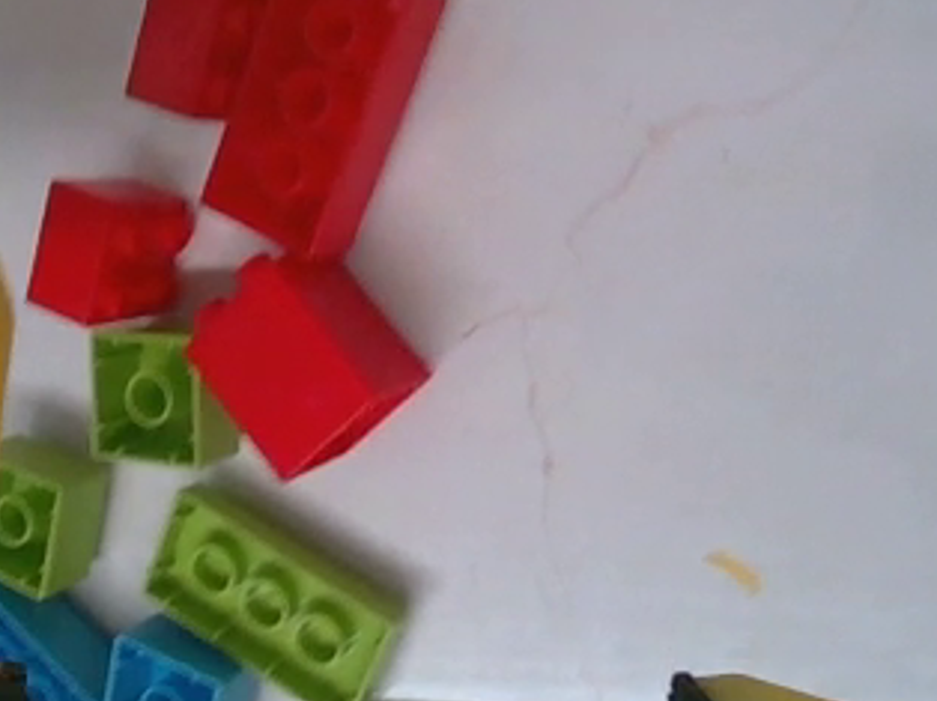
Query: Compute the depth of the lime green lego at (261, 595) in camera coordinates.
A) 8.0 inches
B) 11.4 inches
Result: B
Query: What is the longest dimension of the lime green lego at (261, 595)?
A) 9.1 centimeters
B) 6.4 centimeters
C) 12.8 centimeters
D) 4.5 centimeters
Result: B
